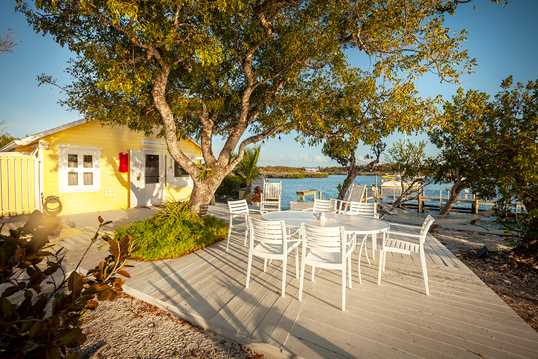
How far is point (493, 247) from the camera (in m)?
5.17
